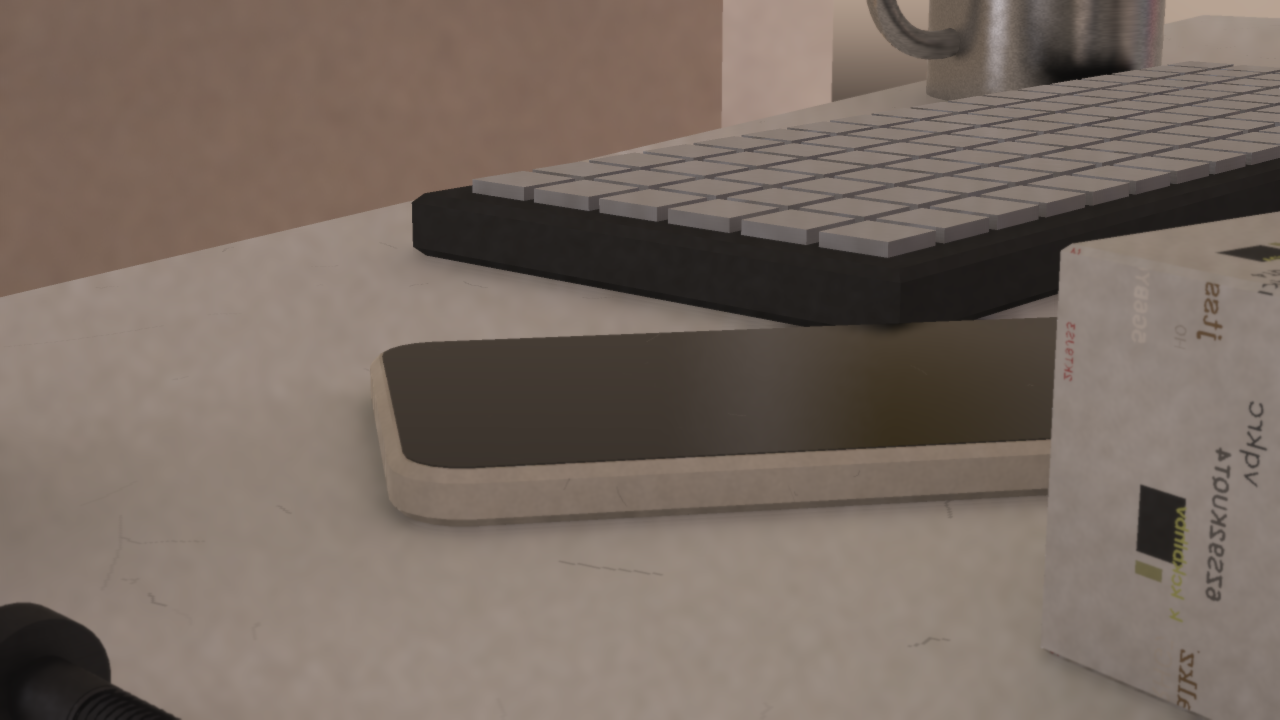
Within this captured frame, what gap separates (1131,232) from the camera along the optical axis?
43.5 centimetres

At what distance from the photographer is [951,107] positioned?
22.78 inches

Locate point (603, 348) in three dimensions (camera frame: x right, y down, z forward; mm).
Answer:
(-6, -2, 340)

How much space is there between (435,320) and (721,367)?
87 mm

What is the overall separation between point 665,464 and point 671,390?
36 mm

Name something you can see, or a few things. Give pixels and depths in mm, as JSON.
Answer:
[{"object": "keyboard", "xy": [886, 200], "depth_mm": 429}]

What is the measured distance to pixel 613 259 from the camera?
0.418 metres

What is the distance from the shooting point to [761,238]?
40.3 centimetres

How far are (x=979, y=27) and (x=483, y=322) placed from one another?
369 mm

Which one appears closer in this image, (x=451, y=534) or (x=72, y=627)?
(x=72, y=627)

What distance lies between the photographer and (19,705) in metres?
0.199

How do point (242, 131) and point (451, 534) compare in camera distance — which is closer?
point (451, 534)

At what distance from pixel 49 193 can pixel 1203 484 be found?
679 millimetres

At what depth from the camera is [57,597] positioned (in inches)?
9.88

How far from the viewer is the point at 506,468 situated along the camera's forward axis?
0.276m

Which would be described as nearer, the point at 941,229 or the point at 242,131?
the point at 941,229

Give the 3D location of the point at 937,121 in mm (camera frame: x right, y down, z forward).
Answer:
(80, -64, 552)

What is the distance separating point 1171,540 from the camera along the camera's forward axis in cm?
21.5
